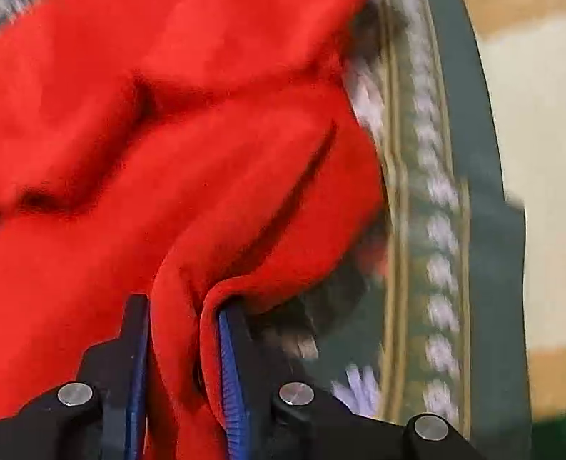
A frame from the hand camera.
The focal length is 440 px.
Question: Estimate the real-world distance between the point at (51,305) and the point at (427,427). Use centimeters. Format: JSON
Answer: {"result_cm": 13.6}

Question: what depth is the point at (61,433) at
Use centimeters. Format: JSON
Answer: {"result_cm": 6.2}

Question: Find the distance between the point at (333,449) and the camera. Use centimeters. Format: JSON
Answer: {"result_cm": 6.8}

